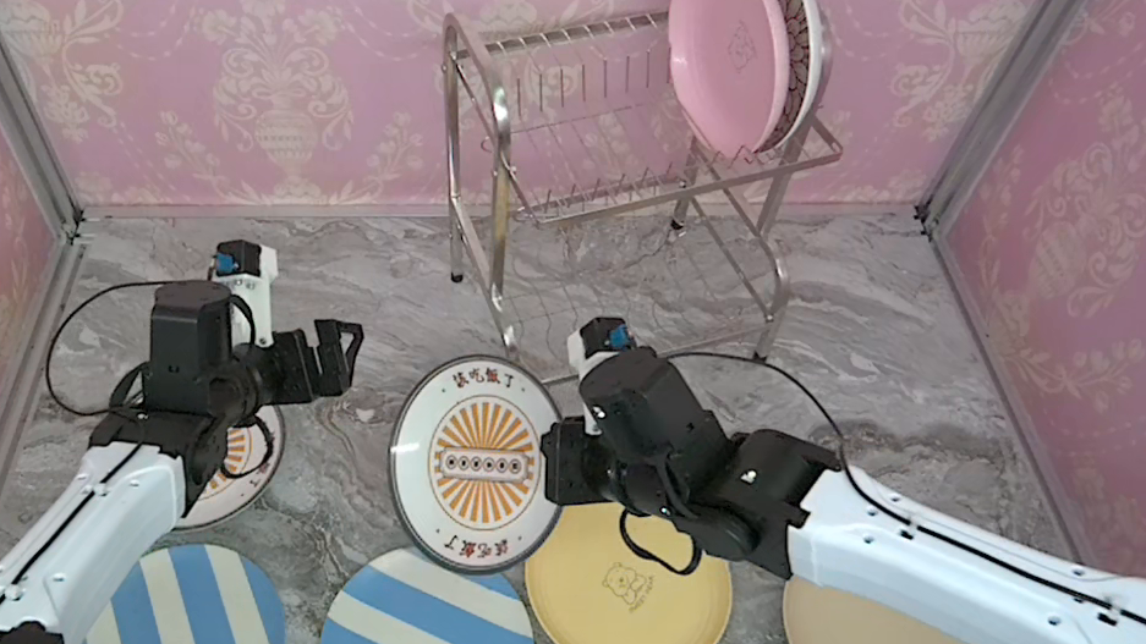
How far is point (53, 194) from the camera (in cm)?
122.6
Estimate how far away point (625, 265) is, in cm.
118.2
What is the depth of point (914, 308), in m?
1.134
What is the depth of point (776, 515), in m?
0.545
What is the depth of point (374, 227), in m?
1.224
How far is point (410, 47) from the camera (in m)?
1.067
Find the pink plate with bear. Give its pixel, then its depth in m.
(713, 28), 0.889 m
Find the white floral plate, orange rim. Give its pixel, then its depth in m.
(805, 17), 0.767 m
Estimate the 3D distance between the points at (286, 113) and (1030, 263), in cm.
92.0
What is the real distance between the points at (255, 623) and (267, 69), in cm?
63.5
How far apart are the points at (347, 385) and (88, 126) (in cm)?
60.9
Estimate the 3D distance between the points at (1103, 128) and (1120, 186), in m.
0.066
